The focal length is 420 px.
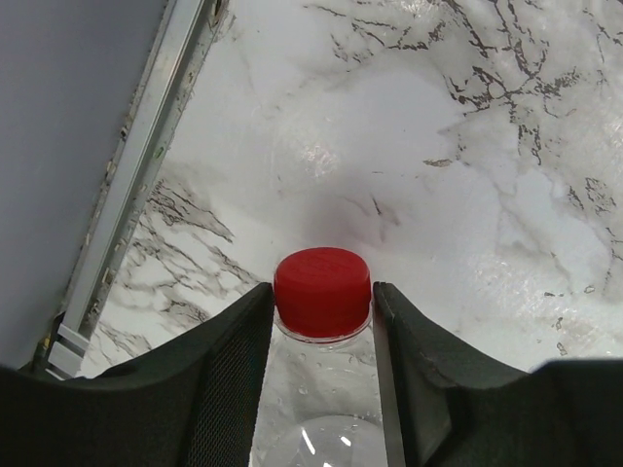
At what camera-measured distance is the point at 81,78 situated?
7.19 inches

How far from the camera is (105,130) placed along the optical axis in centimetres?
22.2

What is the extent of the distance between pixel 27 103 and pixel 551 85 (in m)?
0.185

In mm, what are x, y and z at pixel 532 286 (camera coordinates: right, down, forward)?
(84, 20, 153)

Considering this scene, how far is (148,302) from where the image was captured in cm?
21.2

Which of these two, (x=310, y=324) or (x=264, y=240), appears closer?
(x=310, y=324)

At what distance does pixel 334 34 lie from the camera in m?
0.140

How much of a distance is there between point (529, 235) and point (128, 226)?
195mm

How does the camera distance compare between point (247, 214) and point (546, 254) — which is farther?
point (247, 214)

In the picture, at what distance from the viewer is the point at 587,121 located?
127 mm

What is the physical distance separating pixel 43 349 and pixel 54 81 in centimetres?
20.4

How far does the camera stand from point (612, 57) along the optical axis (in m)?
0.119

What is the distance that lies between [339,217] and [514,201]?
64 millimetres

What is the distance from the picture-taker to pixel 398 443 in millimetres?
88

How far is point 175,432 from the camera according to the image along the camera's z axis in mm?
62

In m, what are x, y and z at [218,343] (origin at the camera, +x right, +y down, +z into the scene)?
(-0.020, 0.024, 0.091)

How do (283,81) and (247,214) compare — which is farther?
(247,214)

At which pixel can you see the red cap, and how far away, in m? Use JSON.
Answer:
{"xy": [323, 282], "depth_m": 0.133}
